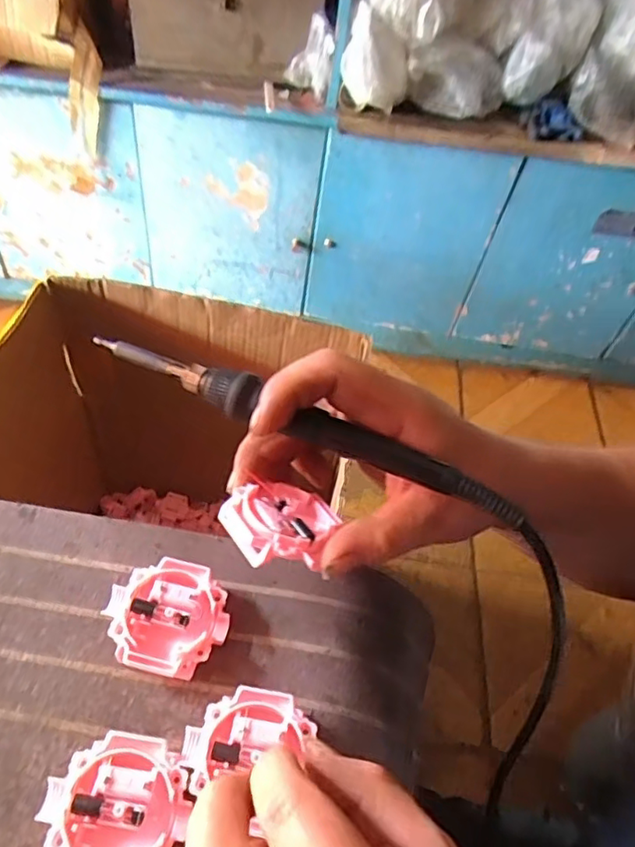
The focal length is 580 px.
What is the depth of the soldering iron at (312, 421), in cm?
25.8
